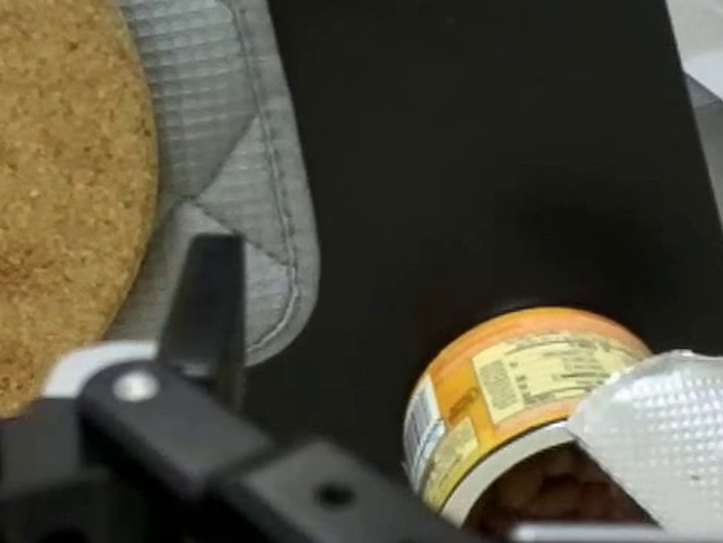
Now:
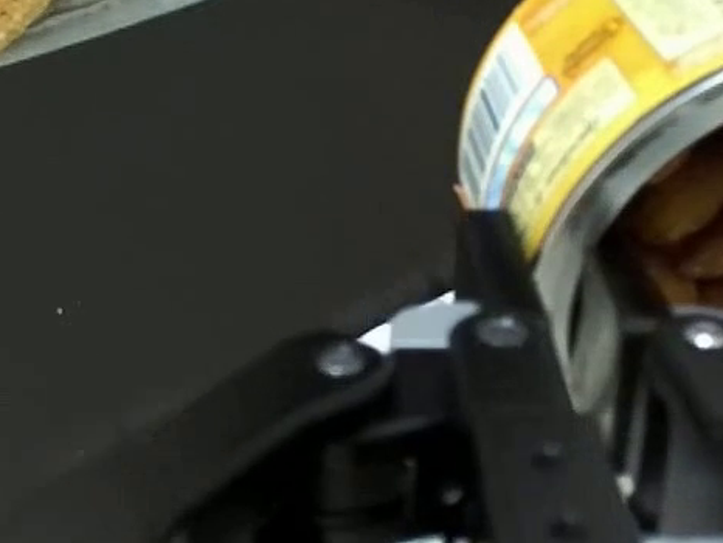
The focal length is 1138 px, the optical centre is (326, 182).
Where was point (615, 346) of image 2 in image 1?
moved
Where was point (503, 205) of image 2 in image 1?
moved
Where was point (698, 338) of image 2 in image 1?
moved
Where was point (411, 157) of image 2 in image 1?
hidden
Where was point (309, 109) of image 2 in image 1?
hidden
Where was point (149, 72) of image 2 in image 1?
hidden
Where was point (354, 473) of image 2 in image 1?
on the gripper
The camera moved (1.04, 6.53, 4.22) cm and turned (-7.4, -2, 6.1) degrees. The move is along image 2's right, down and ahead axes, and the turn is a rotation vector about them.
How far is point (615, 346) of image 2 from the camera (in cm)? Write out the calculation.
Same point in image 1: it moved, so can't triangulate
Depth by eye ≈ 14.6 cm
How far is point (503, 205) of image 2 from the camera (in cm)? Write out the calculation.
Same point in image 1: it moved, so can't triangulate
Depth by eye ≈ 17.2 cm
